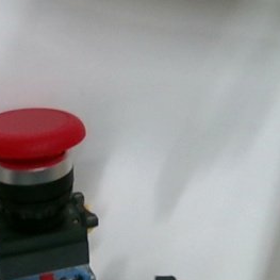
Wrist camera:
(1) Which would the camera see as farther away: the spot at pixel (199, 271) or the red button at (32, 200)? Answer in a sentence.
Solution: I'd go with the spot at pixel (199, 271).
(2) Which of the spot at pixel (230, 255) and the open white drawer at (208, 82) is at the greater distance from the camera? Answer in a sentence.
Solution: The spot at pixel (230, 255), it's more distant.
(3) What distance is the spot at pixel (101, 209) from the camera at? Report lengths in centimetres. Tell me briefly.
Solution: Somewhere near 17.8 centimetres.
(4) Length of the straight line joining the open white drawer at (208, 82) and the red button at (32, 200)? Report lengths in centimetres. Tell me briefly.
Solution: About 9.1 centimetres.
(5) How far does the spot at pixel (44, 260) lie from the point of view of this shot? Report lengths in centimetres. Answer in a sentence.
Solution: I'd estimate 14.3 centimetres.
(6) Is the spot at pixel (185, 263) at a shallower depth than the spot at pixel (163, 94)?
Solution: No.
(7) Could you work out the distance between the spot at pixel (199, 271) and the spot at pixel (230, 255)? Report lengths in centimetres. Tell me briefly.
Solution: Looks like 1.9 centimetres.
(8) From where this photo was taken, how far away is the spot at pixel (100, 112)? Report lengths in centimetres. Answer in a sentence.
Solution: I'd say 16.3 centimetres.
